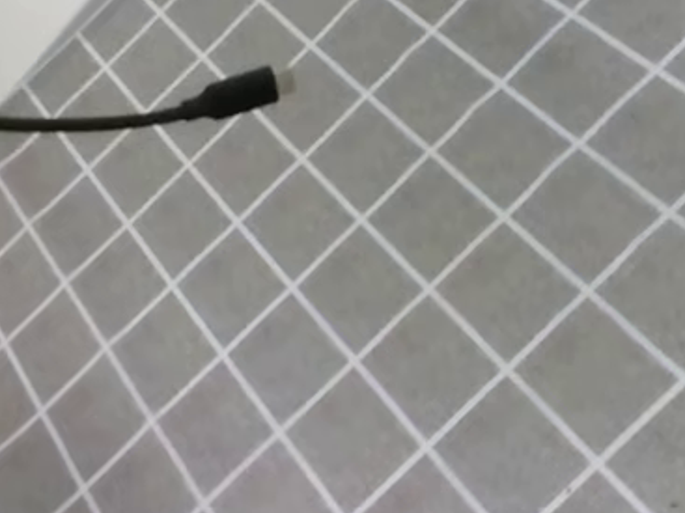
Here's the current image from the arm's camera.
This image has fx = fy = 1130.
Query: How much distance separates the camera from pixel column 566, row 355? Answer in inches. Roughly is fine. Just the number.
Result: 15
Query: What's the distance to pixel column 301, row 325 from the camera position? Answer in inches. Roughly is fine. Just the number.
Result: 16
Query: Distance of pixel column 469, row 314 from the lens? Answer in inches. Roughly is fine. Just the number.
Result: 15
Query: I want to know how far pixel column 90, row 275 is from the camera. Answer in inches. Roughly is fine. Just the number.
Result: 19
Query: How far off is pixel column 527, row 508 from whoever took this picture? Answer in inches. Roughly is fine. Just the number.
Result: 14
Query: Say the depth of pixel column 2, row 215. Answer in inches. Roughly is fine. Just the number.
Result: 20
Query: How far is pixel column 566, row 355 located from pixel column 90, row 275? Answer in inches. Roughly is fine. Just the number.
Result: 8
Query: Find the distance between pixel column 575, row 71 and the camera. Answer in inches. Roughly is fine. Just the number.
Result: 16
